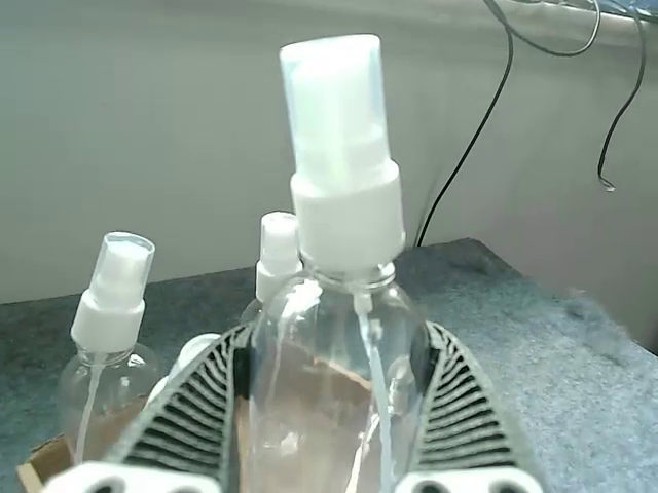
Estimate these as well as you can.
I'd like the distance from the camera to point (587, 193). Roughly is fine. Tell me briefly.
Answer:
The camera is 62 cm from point (587, 193).
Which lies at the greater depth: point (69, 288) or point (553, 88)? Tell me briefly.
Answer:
That's point (553, 88).
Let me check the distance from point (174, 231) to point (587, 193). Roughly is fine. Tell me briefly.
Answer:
About 52 cm apart.
